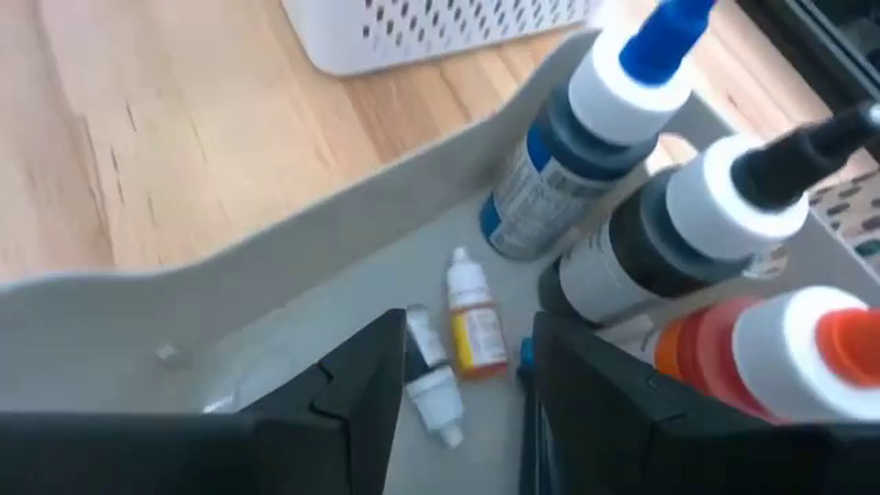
Does the small bottle at (x=477, y=337) fail to be farther from the lens than the white cap at (x=719, y=222)?
A: yes B: no
B
Does dragging the white cap at (x=719, y=222) rightward take it away from the middle of the image?
A: yes B: no
A
With scissors working up from the picture's bottom, which of the white cap at (x=719, y=222) or the small bottle at (x=477, y=337) do they reach first?
A: the small bottle B: the white cap
A
If this photo were mirrored left-to-right, would the small bottle at (x=477, y=337) appear on the right or left of the white cap at (x=719, y=222)?
A: right B: left
A
Is it false that the white cap at (x=719, y=222) is closer to the camera than the small bottle at (x=477, y=337)?
A: no B: yes
A
